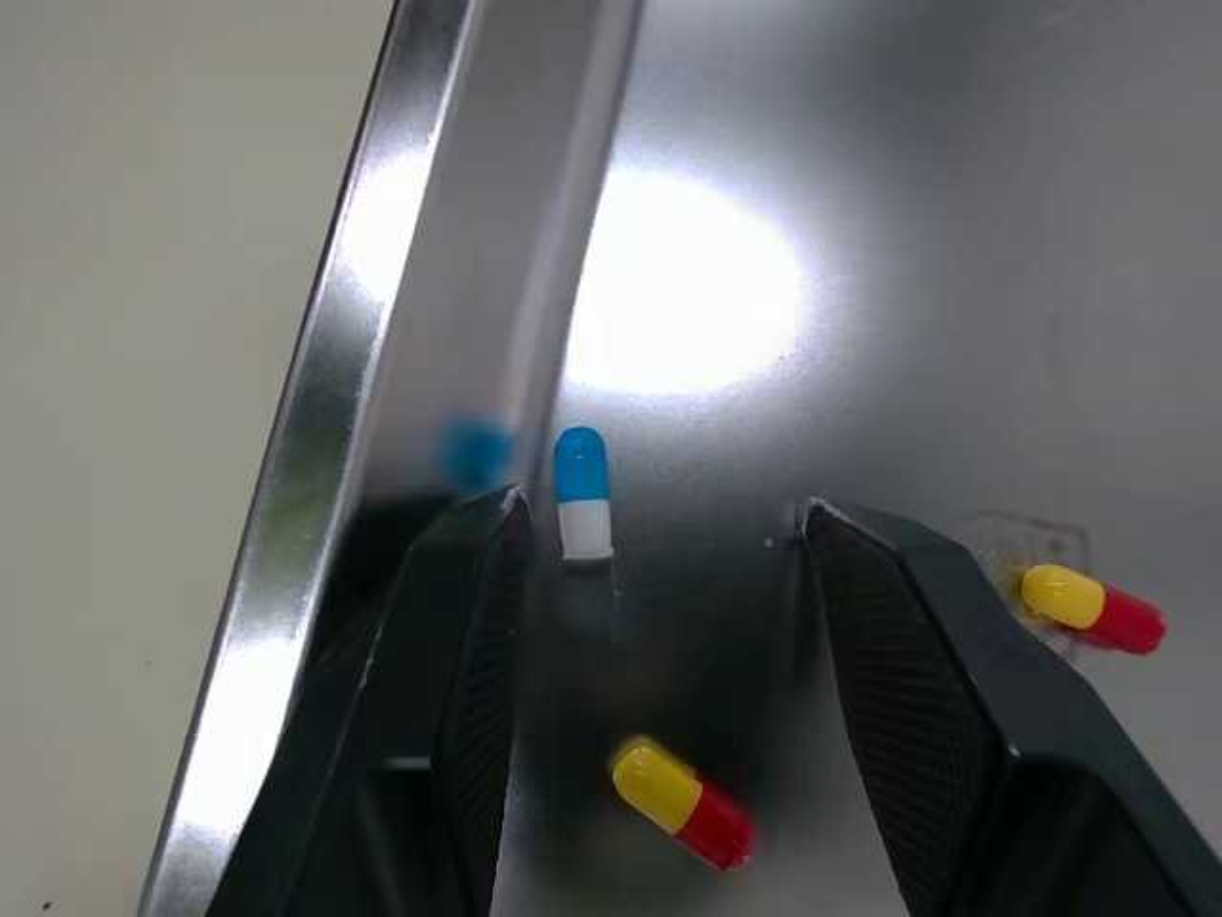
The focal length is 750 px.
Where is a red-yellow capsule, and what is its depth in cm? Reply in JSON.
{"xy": [680, 801], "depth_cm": 9.8}
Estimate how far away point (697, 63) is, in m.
0.12
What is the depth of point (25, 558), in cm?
10.7
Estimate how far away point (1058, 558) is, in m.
0.11
